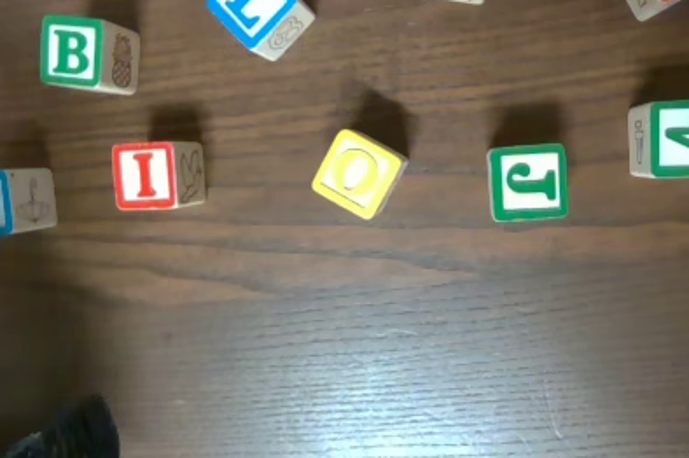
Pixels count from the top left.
[request] To aim straight at the green cube near 90,49, how far up or down in the tool frame should the gripper travel? Reply in plain English.
[reply] Moving 4 centimetres up aligns it.
[request] Is the gripper pointing at the yellow-faced cube near 362,166 tightly enough, meaning within 2.8 centimetres? (yes/no)
[reply] yes
[request] Along the tool's pointing axis, how far past the tip is the green-faced cube near 528,196? Reply in plain English.
[reply] Roughly 14 centimetres.
